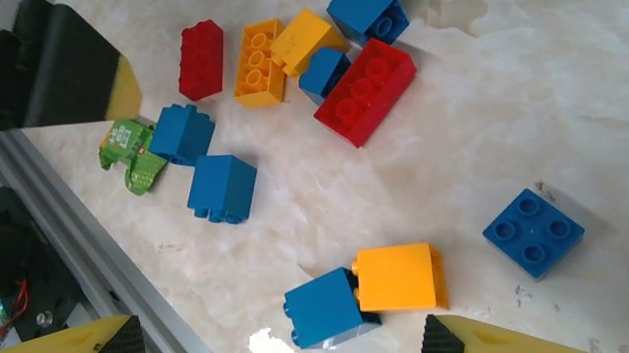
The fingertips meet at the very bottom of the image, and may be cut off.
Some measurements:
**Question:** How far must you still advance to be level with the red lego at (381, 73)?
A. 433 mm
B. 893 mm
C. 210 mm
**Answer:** C

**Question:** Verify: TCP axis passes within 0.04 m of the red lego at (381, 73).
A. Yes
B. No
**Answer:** B

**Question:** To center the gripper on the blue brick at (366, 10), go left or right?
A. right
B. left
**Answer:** A

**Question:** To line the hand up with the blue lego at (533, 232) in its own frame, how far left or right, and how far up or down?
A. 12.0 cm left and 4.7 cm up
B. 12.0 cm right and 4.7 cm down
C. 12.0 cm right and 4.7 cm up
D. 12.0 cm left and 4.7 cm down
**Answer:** B

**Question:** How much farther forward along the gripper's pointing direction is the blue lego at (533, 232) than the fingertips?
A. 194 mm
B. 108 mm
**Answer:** B

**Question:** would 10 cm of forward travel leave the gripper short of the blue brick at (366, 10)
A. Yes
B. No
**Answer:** A

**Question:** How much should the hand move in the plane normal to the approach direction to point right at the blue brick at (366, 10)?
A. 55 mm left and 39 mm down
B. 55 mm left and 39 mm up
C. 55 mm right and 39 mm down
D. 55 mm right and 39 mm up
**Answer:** D

